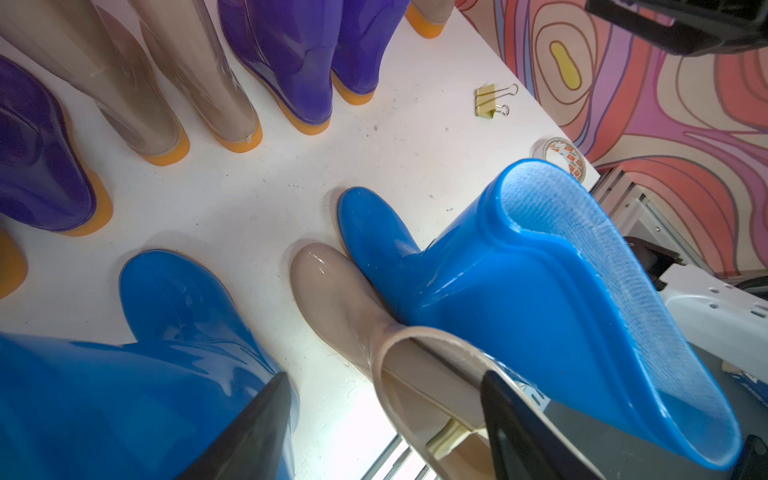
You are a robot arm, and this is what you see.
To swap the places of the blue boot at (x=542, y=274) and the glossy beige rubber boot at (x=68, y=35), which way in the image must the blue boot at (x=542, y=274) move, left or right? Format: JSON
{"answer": "left"}

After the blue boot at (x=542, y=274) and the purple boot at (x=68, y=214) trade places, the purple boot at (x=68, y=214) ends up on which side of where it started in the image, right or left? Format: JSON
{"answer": "right"}

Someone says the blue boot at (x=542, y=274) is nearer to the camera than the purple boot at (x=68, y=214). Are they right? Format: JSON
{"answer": "yes"}

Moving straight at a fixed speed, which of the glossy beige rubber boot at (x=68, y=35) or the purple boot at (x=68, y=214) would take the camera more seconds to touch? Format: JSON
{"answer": "the purple boot"}

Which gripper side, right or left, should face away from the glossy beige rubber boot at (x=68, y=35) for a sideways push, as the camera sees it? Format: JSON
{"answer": "right"}

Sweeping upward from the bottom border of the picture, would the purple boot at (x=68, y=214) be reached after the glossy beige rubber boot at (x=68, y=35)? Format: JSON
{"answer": "no"}

